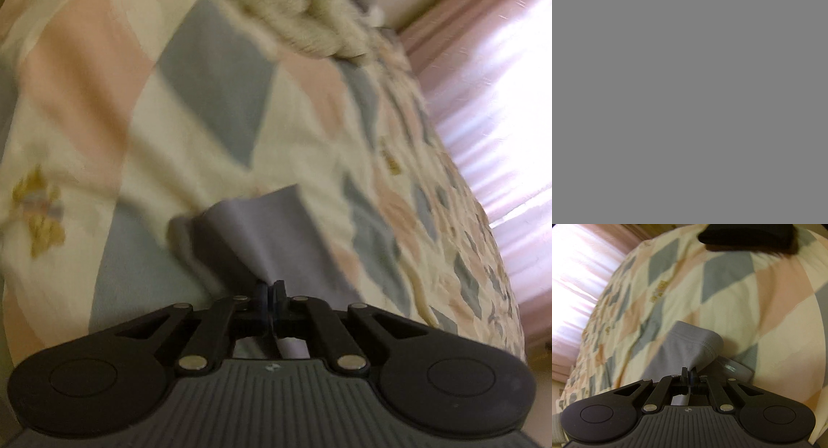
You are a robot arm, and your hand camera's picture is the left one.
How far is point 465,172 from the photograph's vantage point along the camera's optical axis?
58.91 inches

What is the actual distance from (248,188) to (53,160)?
15.5 centimetres

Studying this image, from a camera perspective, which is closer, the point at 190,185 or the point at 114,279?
the point at 114,279

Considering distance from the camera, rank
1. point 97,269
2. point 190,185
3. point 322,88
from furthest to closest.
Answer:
point 322,88
point 190,185
point 97,269

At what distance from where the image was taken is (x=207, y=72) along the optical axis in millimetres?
216

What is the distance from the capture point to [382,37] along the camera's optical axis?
0.898 meters

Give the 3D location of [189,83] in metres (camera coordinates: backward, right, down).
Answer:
(-0.205, -0.076, -0.124)

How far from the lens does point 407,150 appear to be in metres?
0.584

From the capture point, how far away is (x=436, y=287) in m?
0.421

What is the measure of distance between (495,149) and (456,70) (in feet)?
1.935

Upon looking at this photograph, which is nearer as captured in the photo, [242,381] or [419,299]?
[242,381]

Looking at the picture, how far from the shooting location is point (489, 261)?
829mm

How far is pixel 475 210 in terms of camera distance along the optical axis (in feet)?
3.156

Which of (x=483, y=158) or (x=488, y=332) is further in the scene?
(x=483, y=158)

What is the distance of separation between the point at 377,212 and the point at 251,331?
11.60 inches

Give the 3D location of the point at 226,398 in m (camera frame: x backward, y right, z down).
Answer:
(-0.049, -0.011, 0.039)

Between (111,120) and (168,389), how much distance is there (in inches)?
6.84

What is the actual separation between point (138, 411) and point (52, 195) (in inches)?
5.63

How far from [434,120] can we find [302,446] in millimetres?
2000

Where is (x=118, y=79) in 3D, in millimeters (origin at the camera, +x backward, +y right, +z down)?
(-154, -118, -108)

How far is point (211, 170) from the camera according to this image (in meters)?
0.206

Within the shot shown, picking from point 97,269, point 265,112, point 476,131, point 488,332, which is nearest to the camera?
point 97,269

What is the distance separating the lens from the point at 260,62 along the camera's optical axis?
258 mm
